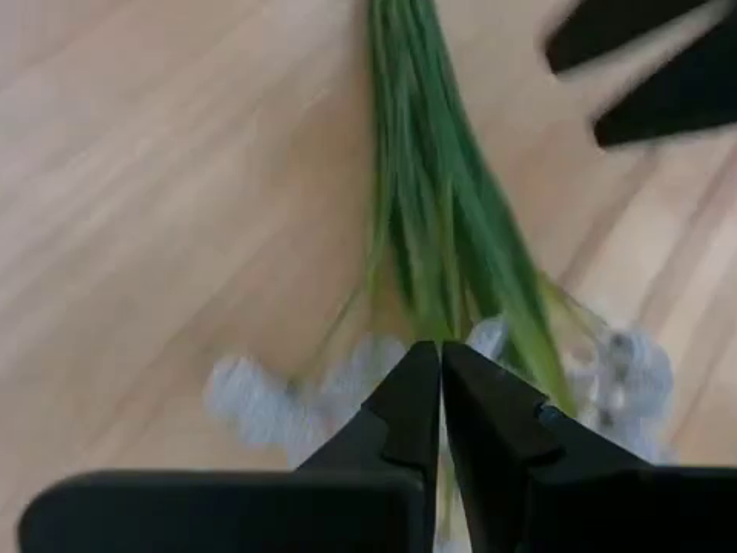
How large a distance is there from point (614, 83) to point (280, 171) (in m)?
0.161

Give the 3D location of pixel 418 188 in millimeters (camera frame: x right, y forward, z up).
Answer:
(16, 155, 27)

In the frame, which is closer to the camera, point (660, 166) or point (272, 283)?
point (272, 283)

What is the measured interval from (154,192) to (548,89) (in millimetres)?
152

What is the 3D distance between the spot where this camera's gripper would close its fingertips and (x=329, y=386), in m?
0.050

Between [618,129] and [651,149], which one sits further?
[651,149]

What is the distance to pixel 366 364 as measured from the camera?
0.507ft

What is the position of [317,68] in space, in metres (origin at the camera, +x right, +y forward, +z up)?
(-0.015, 0.148, 0.062)

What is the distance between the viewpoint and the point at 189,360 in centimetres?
13.3

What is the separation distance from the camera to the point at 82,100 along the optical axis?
0.396 ft

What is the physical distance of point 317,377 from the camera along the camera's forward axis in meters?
0.149

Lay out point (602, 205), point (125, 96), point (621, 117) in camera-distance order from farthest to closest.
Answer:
1. point (602, 205)
2. point (621, 117)
3. point (125, 96)

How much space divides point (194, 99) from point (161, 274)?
47 millimetres

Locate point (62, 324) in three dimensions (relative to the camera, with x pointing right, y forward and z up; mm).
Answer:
(-72, 120, -11)

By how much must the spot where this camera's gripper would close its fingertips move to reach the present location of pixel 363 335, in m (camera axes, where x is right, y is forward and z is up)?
(-0.016, 0.046, 0.002)

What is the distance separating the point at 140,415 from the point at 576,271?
0.168 meters

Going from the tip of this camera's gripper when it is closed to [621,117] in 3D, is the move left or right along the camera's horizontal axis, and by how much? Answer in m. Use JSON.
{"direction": "right", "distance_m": 0.062}

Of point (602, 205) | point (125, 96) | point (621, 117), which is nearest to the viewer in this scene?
point (125, 96)

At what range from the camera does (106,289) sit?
12.4 cm

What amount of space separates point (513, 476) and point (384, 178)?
0.111m

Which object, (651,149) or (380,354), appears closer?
(380,354)

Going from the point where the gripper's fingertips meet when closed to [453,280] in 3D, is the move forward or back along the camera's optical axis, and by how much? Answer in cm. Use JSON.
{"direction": "forward", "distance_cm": 4.8}

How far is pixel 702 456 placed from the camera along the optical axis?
0.843 feet

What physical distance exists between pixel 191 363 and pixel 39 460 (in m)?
0.039

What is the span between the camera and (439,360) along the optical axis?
9.5 cm

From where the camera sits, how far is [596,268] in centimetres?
21.1

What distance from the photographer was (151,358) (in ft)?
0.423
